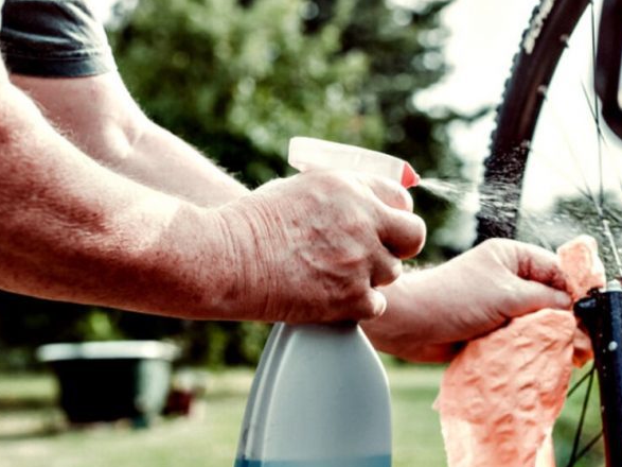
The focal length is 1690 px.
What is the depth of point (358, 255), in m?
1.05
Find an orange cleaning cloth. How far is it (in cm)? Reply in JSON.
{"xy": [516, 391], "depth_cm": 116.2}
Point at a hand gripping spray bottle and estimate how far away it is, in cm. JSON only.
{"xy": [316, 415], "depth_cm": 108.8}
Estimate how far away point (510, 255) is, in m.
1.23
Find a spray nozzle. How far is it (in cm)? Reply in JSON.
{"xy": [349, 160], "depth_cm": 111.6}
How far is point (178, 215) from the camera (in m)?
1.00
